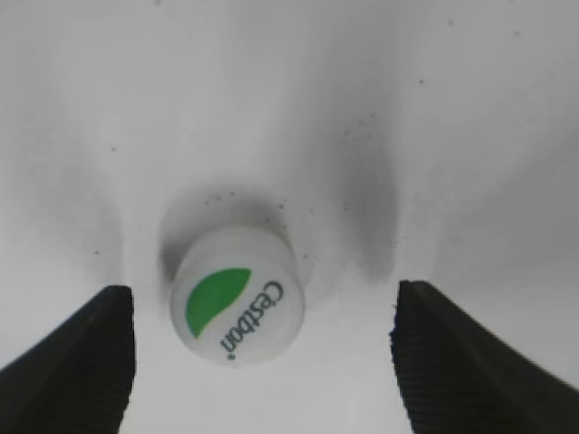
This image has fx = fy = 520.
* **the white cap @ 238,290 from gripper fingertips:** 0.012 meters
